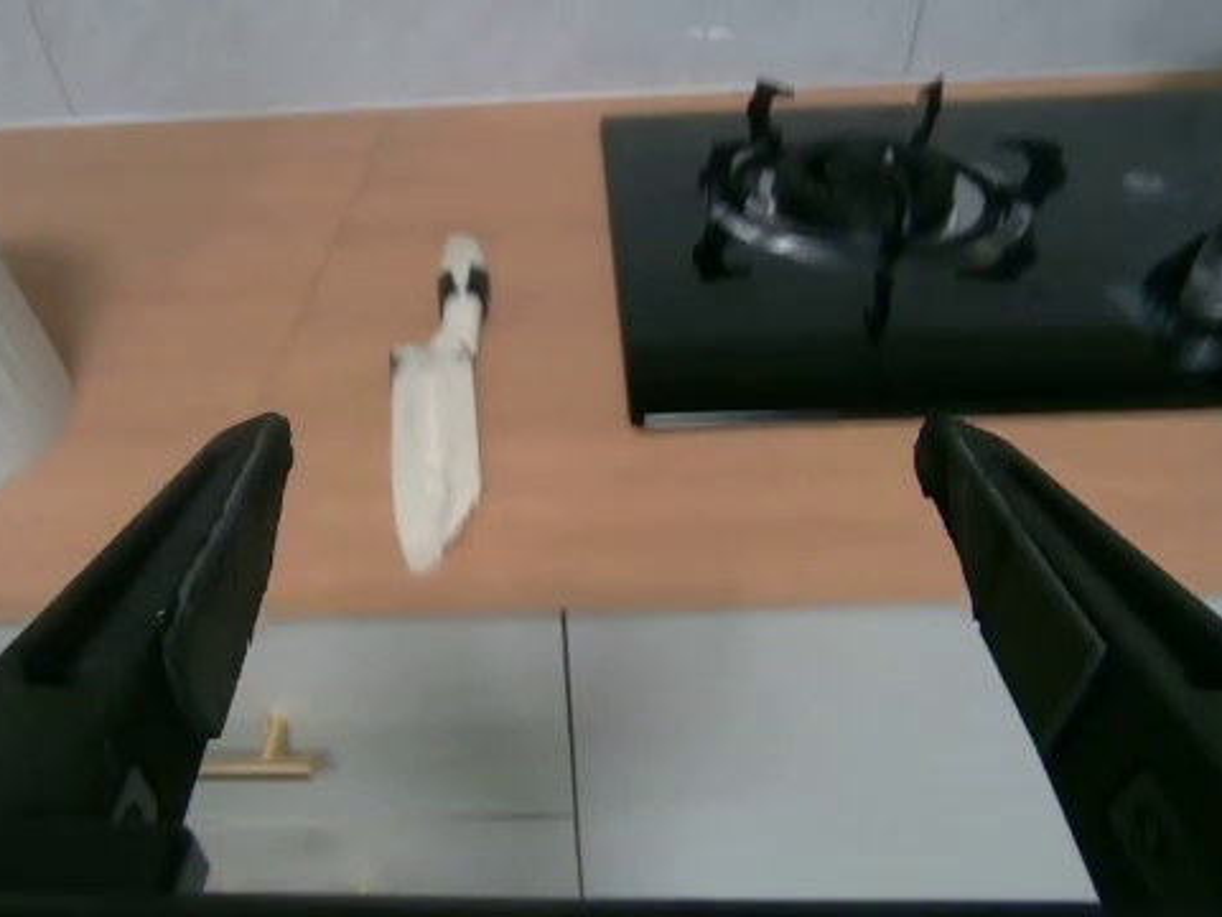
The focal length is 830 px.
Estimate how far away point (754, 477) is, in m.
0.37
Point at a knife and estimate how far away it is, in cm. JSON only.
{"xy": [436, 408], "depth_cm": 38.8}
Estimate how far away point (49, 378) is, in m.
0.43
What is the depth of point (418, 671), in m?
0.38
